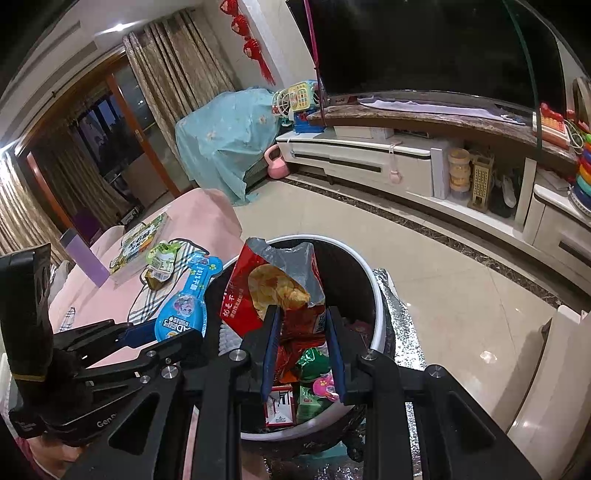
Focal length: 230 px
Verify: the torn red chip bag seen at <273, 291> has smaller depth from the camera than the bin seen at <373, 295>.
Yes

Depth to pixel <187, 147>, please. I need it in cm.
170.8 centimetres

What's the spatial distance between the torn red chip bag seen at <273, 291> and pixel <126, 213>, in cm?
380.1 centimetres

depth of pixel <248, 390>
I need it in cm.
6.3 centimetres

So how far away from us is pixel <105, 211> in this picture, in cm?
250.7 centimetres

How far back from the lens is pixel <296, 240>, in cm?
24.0 centimetres

